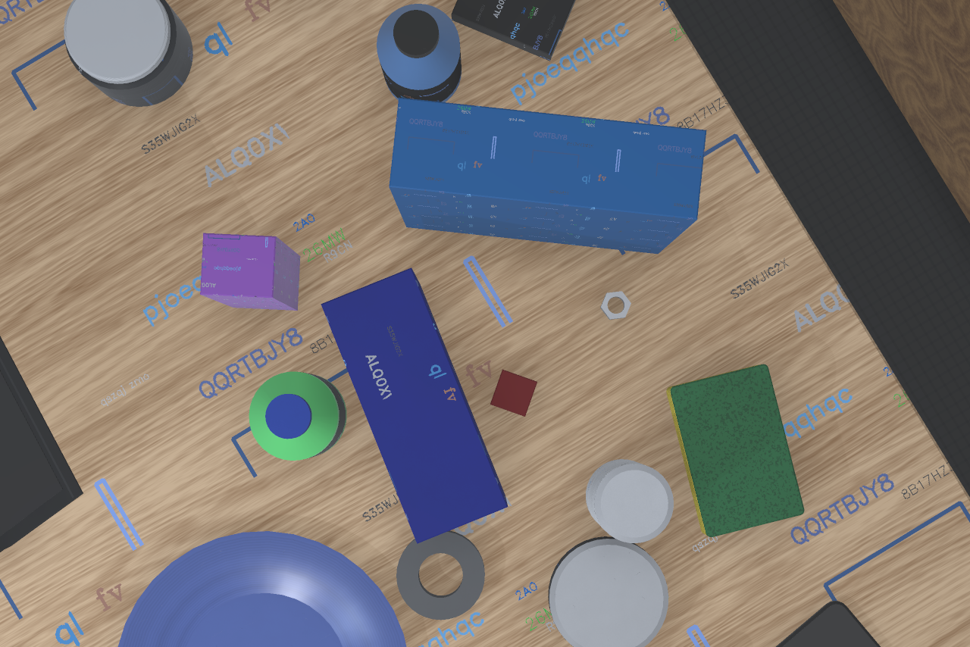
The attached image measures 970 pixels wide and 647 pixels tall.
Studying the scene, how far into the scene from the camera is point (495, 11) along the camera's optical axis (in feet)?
5.187

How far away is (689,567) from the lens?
159.2 centimetres

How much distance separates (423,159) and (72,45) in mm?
322

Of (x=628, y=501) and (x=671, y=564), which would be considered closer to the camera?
(x=628, y=501)

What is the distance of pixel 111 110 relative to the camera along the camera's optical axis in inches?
63.16

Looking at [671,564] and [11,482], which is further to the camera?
[671,564]

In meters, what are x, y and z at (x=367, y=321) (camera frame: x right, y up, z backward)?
(-0.075, 0.001, -1.402)

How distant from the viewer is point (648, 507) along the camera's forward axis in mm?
1460

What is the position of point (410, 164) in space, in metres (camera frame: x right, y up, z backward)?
(-0.044, 0.095, -1.306)

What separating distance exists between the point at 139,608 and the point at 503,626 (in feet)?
0.860

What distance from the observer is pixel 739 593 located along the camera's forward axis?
1.591m

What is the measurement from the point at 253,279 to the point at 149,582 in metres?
0.297

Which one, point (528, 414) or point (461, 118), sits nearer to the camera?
point (461, 118)

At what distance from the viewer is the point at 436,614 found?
5.156 ft

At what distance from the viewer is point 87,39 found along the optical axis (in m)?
1.494

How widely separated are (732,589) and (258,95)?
19.66 inches

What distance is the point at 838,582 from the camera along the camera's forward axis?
1.592 meters
